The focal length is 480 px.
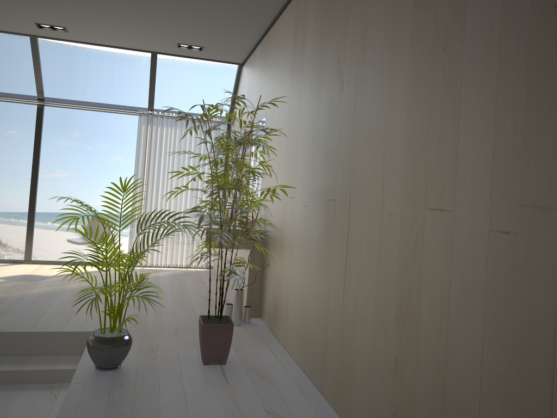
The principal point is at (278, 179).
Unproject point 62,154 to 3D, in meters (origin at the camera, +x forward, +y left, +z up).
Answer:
(15.67, 7.02, 0.82)

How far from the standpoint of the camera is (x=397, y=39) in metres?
2.14

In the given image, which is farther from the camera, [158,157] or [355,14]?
[158,157]

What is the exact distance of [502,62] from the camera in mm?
1469

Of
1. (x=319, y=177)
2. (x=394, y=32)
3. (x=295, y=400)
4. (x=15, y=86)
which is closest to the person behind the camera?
(x=394, y=32)

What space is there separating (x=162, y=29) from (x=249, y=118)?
4.33 feet

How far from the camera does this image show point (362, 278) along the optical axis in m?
2.30

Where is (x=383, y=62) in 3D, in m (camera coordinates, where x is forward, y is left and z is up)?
(2.26, -0.49, 0.55)

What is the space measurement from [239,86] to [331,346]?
4386mm

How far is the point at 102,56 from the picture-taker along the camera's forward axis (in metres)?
16.1

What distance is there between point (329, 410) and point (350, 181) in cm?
119

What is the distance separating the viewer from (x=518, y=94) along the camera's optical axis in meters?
1.39

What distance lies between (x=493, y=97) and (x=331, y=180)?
1383 mm

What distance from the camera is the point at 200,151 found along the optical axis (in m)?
6.61

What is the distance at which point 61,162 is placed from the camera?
15.6 m

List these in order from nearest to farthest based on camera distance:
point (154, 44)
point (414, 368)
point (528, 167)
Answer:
point (528, 167) < point (414, 368) < point (154, 44)

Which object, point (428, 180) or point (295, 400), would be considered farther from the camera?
point (295, 400)

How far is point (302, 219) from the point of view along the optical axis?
330 cm

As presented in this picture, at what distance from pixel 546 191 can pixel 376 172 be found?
3.31ft

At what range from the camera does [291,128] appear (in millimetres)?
3723

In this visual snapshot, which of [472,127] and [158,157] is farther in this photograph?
[158,157]

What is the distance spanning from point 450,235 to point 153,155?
5.38 meters

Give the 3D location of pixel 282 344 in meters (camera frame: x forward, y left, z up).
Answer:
(3.53, -0.03, -1.20)
